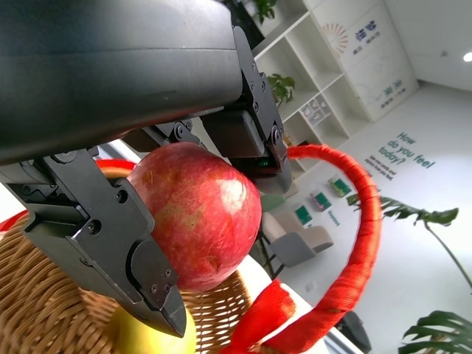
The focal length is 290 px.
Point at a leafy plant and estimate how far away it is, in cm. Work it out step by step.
Location: (282, 86)
Edge pixels: (278, 73), (288, 101)
Apparent size = sqrt((288 - 278)^2 + (101 - 73)^2) = 30 px
Real size: about 37.7 cm
Depth = focal length * real size / apparent size = 290 * 37.7 / 30 = 364.4 cm
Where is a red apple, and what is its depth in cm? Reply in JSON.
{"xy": [203, 204], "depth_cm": 11.7}
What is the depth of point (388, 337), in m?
2.13
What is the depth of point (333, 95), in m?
3.74
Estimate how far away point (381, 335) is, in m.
2.17
